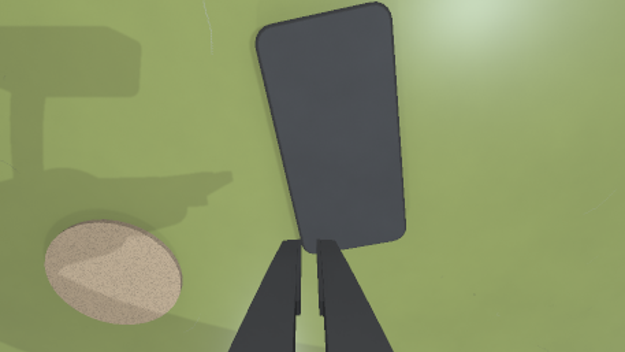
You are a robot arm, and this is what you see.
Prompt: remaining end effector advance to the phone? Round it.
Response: 8 centimetres

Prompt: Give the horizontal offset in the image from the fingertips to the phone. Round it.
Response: right 2 centimetres

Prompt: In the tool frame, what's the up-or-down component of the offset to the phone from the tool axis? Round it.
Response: up 2 centimetres

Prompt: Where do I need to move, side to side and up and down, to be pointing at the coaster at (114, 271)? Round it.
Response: left 14 centimetres and down 9 centimetres

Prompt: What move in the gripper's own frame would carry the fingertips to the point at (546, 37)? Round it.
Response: right 13 centimetres, up 7 centimetres and forward 10 centimetres

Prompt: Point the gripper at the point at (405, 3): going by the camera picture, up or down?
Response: up

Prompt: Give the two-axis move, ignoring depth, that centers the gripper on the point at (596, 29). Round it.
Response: right 16 centimetres and up 7 centimetres

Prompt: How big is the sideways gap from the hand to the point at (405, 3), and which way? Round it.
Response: right 5 centimetres

